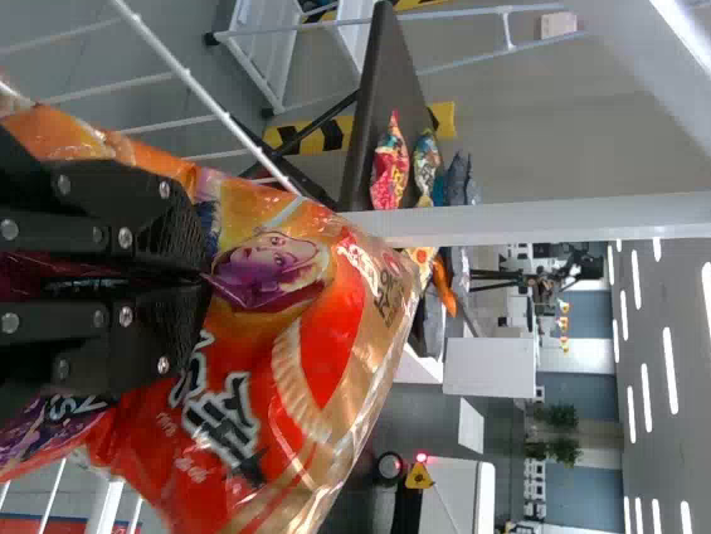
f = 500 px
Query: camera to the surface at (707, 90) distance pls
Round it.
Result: 13 centimetres
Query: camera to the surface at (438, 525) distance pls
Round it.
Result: 287 centimetres
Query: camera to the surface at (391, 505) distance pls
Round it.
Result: 330 centimetres
